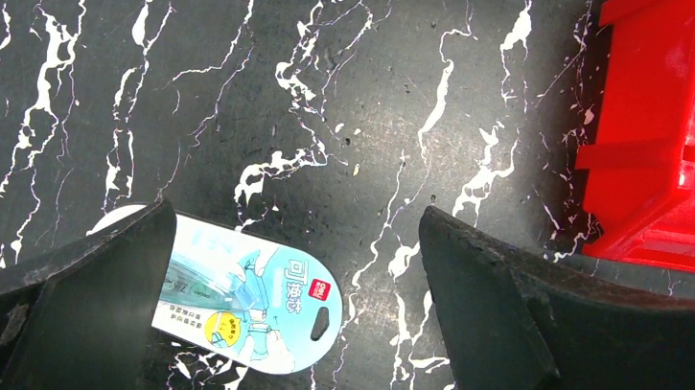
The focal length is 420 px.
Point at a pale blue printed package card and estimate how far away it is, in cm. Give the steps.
Location: (249, 288)
Opposite edges: (233, 358), (268, 241)
Size in pixels = sqrt((268 - 233)^2 + (358 - 241)^2) = 122 px
Real size ≈ 7.7 cm
Depth = focal length * real size / size in pixels = 420 * 7.7 / 122 = 26.5 cm
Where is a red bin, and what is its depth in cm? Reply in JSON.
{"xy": [647, 160], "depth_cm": 19.3}
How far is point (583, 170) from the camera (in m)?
0.253
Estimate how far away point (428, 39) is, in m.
0.260
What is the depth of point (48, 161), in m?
0.272
